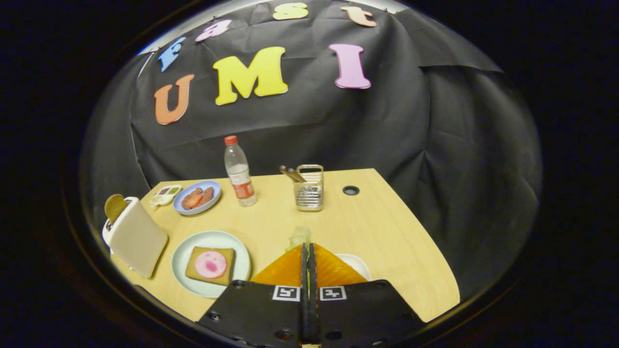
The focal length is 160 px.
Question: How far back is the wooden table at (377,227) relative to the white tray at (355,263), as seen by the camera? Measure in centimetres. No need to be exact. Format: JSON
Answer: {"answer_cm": 10}

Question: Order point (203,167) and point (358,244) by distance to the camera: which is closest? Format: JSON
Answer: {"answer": "point (358,244)"}

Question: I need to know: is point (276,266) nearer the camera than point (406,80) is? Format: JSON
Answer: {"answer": true}

